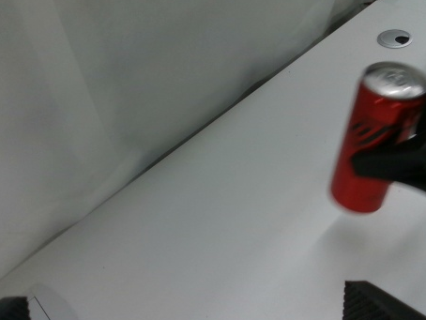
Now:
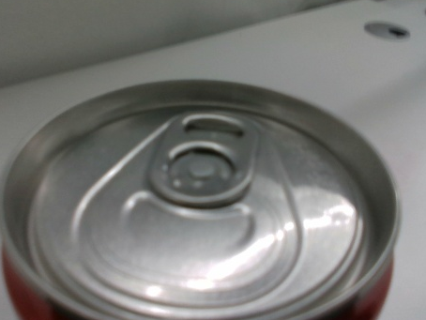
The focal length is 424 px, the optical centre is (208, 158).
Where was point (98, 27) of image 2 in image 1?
[228, 93]
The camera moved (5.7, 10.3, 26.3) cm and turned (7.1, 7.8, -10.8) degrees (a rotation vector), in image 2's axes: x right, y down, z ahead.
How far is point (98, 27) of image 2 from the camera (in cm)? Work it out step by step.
Match in image 1: (228, 93)
Lens distortion: small
Without the rotation = (228, 93) rotated by (-7.1, -7.8, 10.8) degrees = (177, 145)
Disparity in y = 145 - 27 = 118 px
Pixels from centre = 145 - 158 = -13 px
Depth = (focal length · move down - pixels from centre · move ahead) / disparity = (424 · 10.3 - (-13) · 26.3) / 118 = (4367.2 - (-341.9)) / 118 = 4709.1 / 118 = 39.9 cm
